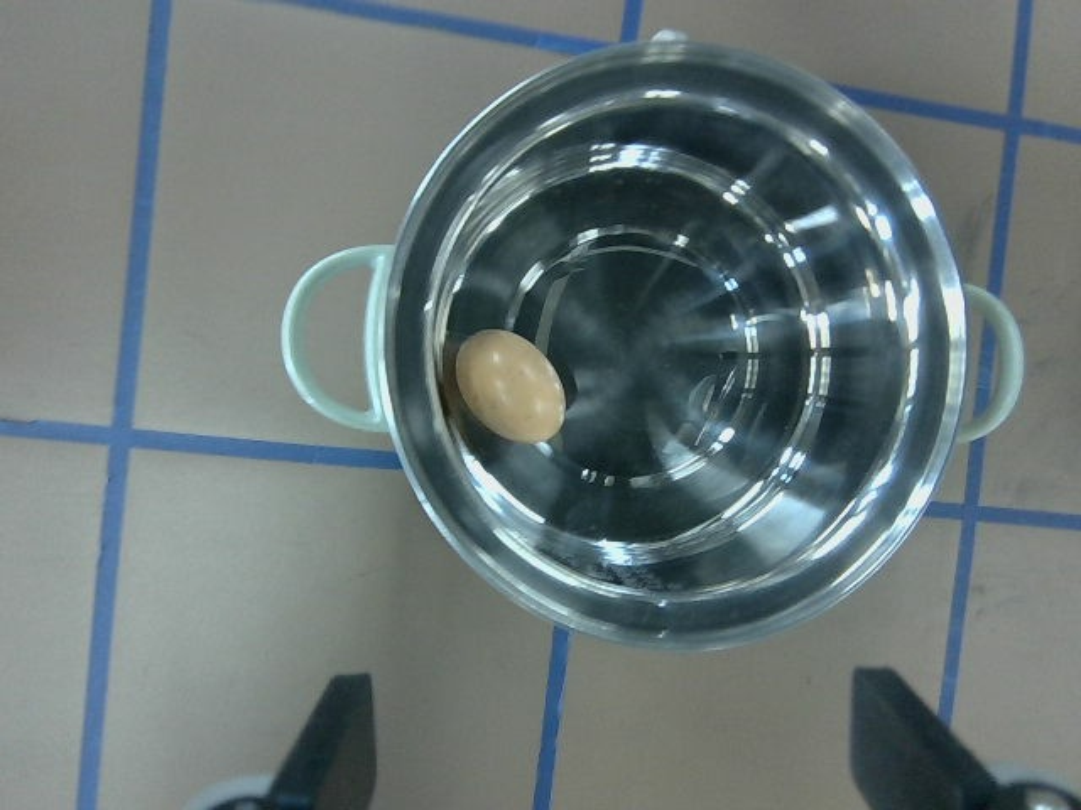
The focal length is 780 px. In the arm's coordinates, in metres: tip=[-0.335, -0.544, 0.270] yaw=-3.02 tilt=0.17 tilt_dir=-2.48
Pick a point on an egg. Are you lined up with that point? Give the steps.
Egg: at (509, 383)
Spot straight below the gripper: (519, 545)
Offset right in the image ≈ 0.000 m
Offset up in the image ≈ 0.065 m
Image right, in the arm's axes = (cos(yaw), sin(yaw)) = (cos(-3.02), sin(-3.02)) = (-0.993, -0.121)
Image up, in the arm's axes = (-sin(yaw), cos(yaw)) = (0.121, -0.993)
Move = offset right × image right + offset up × image up = 0.000 × (-0.993, -0.121) + 0.065 × (0.121, -0.993) = (0.008, -0.065) m
New position = tip + move = (-0.335, -0.544) + (0.008, -0.065) = (-0.327, -0.609) m
Distance to move = √(0.008² + (-0.065)²) = 0.065 m
Lined up (within 0.02 m)? 0.065 ≥ 0.02, so no
